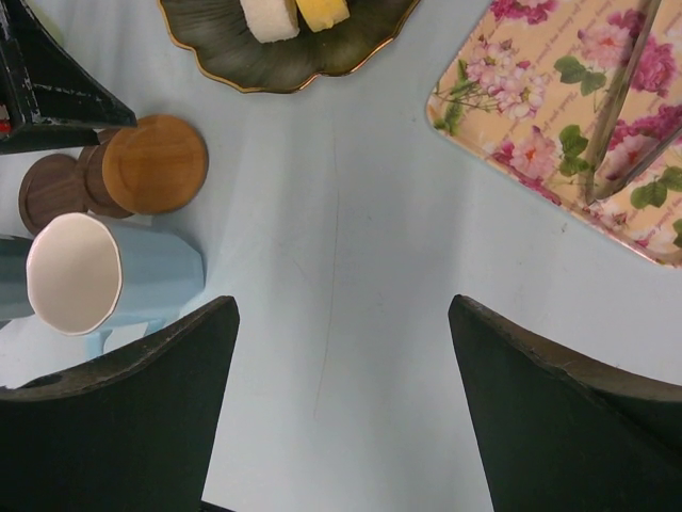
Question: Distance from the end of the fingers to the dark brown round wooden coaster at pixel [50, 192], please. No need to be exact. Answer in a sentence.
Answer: It measures 42 centimeters.

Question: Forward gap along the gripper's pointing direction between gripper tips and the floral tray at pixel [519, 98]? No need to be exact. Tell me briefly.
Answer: Estimated 20 centimeters.

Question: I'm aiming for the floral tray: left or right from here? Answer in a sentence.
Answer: I'd say right.

